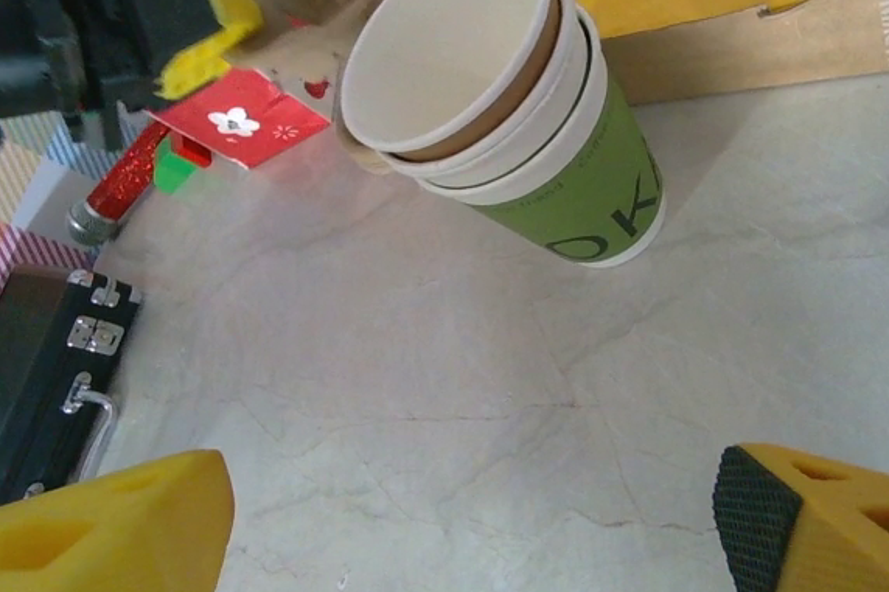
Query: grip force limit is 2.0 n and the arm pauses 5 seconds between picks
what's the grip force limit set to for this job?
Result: 2.0 n
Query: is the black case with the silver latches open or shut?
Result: it's shut
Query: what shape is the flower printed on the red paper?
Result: it's a simple rounded flower with petals spreading out from a small center.
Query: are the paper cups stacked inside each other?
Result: yes, they're nested together
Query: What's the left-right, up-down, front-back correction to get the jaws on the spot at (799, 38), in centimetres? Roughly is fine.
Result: right 13, up 4 and forward 19
